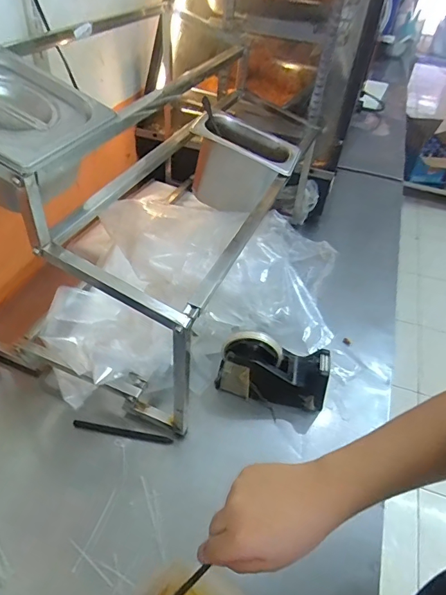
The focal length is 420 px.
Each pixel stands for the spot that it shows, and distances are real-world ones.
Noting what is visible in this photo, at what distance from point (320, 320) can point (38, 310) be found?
537mm

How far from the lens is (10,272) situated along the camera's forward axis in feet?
2.35

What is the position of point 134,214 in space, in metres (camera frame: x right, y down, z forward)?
(-0.141, -0.133, 0.673)

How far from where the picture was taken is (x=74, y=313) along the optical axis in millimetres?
646

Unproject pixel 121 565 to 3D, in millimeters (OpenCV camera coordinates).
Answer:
(-112, 296, 466)

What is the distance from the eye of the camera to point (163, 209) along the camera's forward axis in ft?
2.24

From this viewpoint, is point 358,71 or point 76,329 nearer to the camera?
point 76,329

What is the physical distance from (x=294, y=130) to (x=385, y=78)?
1.38 metres

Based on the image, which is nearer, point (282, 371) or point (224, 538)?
point (224, 538)

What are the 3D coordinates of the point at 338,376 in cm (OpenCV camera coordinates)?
(18.9, 12.9, 69.0)

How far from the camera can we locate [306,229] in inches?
39.57

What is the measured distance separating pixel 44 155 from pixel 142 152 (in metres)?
0.69

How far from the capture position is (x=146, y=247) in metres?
0.63

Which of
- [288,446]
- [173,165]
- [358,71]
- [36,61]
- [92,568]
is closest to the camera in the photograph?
[92,568]

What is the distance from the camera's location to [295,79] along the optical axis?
1.07 metres

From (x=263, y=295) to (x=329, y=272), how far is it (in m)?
0.22

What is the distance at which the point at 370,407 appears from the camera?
2.139ft

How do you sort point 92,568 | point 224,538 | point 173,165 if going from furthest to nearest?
1. point 173,165
2. point 92,568
3. point 224,538

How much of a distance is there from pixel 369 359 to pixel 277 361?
211 mm

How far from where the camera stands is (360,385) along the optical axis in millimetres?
683

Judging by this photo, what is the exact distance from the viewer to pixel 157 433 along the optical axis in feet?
1.94

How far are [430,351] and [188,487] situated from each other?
1.67m
